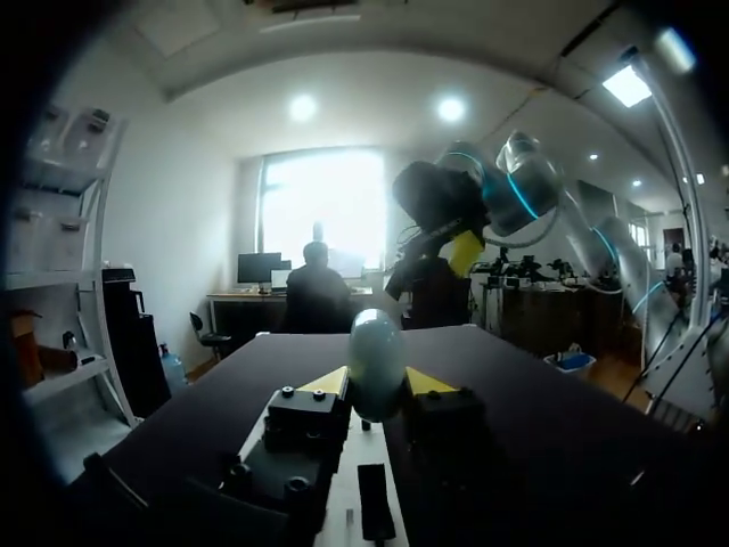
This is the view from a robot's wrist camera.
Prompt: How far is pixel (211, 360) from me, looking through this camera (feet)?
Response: 6.6

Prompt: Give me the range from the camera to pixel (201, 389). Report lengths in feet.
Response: 1.0

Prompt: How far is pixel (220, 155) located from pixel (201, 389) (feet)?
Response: 9.5

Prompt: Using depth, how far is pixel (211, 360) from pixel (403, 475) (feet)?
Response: 8.7

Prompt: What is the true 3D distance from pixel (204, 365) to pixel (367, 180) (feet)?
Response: 9.3

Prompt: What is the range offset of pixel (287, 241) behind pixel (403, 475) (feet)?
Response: 8.6

